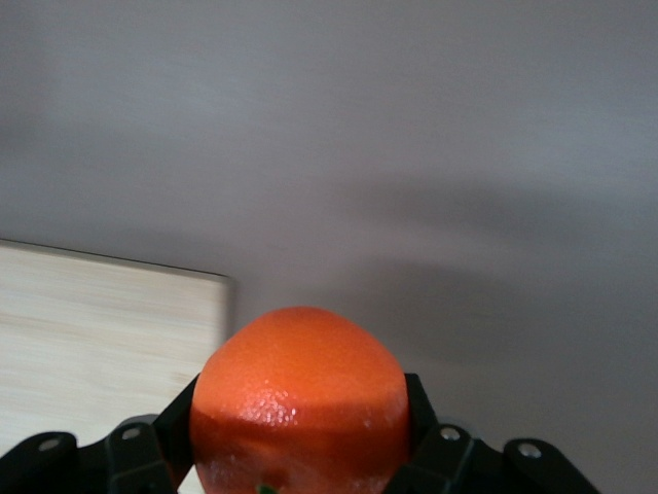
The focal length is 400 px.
depth of the spot at (66, 428): 34.3 cm.
depth of the spot at (333, 27): 26.8 cm.
depth of the spot at (620, 289): 30.5 cm.
depth of the spot at (583, 316): 31.1 cm.
depth of the spot at (220, 261): 31.2 cm.
depth of the spot at (62, 435): 10.4 cm.
the spot at (66, 428) to the spot at (221, 280) dist: 20.0 cm.
distance from camera to the spot at (221, 280): 30.8 cm.
